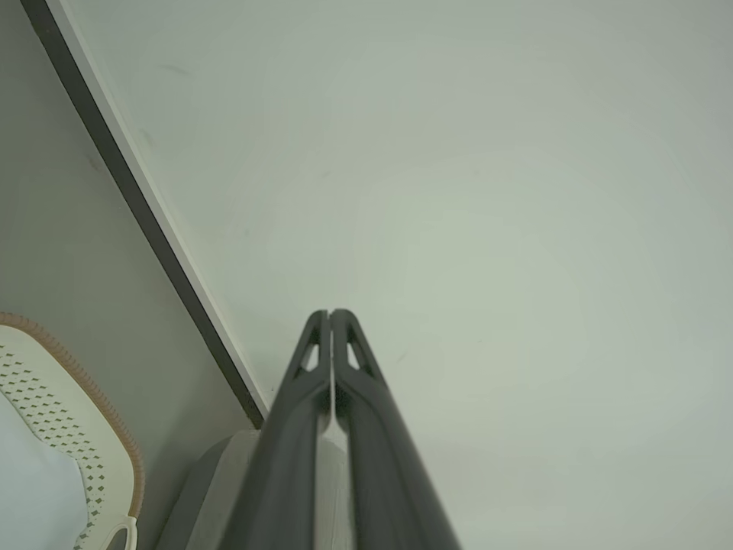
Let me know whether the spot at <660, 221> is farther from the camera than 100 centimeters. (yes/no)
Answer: no
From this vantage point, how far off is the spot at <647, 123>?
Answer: From where the picture was taken, the spot at <647, 123> is about 58.9 centimeters away.
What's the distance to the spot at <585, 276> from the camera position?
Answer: From the lens, the spot at <585, 276> is about 72.5 centimeters away.
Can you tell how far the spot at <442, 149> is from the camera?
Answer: In camera coordinates, the spot at <442, 149> has a depth of 60.9 centimeters.
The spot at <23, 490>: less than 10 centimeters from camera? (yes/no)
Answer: no
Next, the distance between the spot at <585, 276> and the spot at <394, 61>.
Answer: Taking depth into account, the spot at <585, 276> and the spot at <394, 61> are 50.7 centimeters apart.
